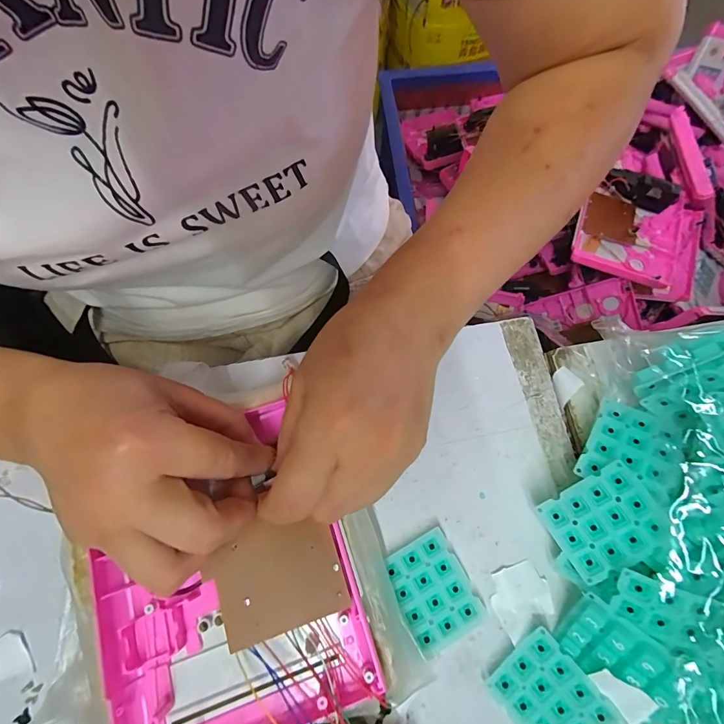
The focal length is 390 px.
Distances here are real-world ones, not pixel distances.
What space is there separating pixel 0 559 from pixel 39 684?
0.079 meters

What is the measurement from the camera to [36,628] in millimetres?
240

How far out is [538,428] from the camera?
280mm

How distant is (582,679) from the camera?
22.0 centimetres

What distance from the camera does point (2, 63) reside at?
0.446 ft

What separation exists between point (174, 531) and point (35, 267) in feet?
0.497

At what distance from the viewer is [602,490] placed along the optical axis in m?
0.232

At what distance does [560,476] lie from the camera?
0.884ft

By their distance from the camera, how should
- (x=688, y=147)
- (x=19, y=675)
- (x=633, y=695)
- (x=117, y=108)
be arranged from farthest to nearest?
(x=688, y=147), (x=19, y=675), (x=633, y=695), (x=117, y=108)

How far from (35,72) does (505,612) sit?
13.85 inches

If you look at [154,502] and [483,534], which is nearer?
[154,502]

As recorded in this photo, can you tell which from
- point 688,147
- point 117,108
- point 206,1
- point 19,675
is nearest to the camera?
point 206,1

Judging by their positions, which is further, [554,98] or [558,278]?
[558,278]

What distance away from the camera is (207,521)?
6.54 inches

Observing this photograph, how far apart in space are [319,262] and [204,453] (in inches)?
7.28

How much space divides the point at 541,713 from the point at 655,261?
0.544m

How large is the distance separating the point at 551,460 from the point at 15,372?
1.062ft

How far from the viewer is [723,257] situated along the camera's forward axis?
2.043 ft

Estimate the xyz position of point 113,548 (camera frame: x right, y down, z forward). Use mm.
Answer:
(-108, 81, 168)

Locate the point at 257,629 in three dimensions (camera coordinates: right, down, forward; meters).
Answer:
(-0.056, 0.143, 0.206)

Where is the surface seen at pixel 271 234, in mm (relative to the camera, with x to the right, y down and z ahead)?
(-56, -78, 237)

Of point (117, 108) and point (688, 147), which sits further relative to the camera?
point (688, 147)

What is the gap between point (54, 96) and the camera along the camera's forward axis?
5.87 inches
